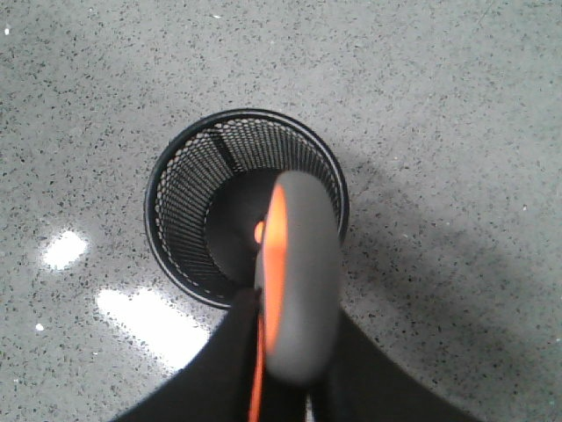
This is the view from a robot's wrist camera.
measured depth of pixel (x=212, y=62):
30.4 centimetres.
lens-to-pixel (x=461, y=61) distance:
29.9 centimetres.
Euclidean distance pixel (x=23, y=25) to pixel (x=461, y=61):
31.2 centimetres.
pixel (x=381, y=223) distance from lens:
28.0 centimetres.
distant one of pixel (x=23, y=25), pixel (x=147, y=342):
Pixel (x=23, y=25).
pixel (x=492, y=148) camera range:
28.7 centimetres.
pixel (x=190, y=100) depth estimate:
29.9 centimetres.
